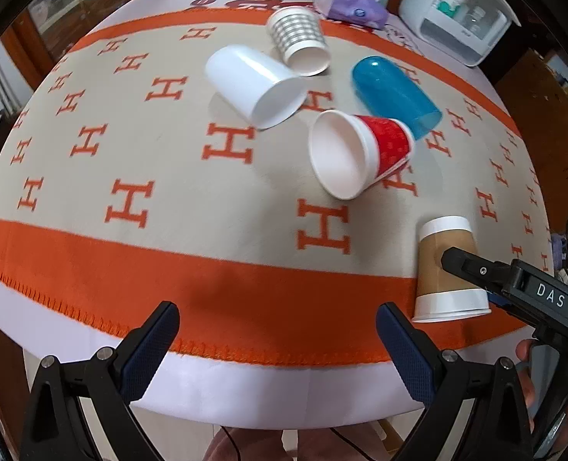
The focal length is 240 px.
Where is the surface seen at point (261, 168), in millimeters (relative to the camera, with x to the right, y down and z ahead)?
(-19, -54, 203)

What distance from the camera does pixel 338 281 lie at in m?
0.19

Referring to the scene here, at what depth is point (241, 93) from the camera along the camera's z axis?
6.84 inches

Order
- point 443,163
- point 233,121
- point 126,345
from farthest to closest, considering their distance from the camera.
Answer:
1. point 443,163
2. point 233,121
3. point 126,345

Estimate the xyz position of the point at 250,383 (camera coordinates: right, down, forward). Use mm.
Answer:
(-25, 118, 155)

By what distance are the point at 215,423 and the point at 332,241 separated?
0.18 meters

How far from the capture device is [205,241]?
0.587ft

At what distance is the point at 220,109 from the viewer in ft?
0.71

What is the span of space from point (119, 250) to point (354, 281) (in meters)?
0.20

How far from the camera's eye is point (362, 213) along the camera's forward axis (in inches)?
8.10

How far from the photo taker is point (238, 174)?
198mm

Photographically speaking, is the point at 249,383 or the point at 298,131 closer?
the point at 249,383

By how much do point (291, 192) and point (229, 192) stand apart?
52 mm

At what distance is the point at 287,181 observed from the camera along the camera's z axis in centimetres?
20.3

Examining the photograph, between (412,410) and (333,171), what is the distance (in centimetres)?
25.2

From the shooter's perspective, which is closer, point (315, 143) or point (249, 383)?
point (249, 383)

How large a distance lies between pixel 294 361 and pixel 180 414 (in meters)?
0.11

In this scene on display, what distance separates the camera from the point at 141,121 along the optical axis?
200mm

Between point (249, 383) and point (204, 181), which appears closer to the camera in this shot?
point (249, 383)

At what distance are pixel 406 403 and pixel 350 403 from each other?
67mm

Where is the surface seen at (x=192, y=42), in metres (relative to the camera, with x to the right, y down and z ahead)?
(-0.132, -0.281, 0.249)

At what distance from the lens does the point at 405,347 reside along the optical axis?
3.09 inches

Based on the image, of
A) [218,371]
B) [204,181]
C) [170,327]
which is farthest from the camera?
[204,181]
